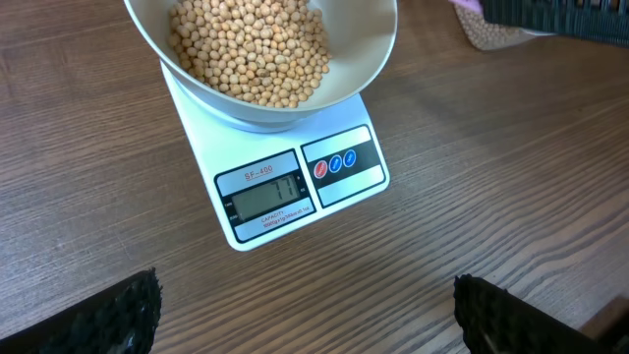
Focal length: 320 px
fingertips to the white bowl at pixel (359, 20), forward component along the gripper's pointing direction only?
[A] 7.9 in
[B] 12.0 in
[C] 5.3 in
[A]
Aligning with the white bowl at pixel (359, 20). Lateral correction? Vertical correction?
[A] left by 1.3 in; up by 2.9 in
[B] left by 1.3 in; down by 2.9 in
[C] right by 1.3 in; down by 2.9 in
[D] right by 1.3 in; up by 2.9 in
[D]
Along the gripper's pointing direction, would the scale at pixel (287, 172) lie beyond a 5 in advance?
[A] No
[B] Yes
[B]
The scale at pixel (287, 172) is on the left or the right of the end effector?
[A] left
[B] right
[A]
